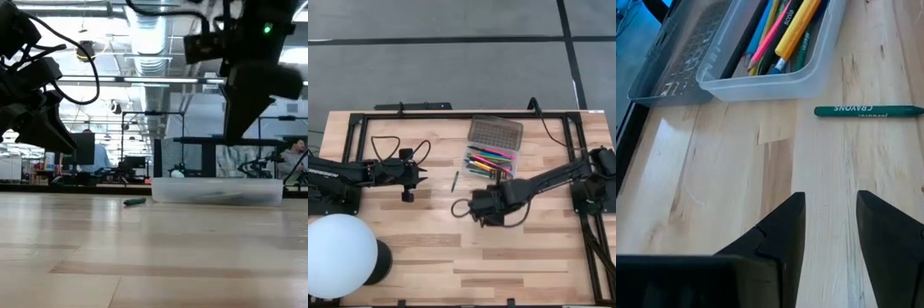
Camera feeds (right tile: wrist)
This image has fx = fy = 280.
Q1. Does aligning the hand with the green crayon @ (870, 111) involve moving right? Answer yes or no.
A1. yes

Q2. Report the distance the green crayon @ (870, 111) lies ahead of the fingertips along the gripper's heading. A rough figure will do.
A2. 12 centimeters

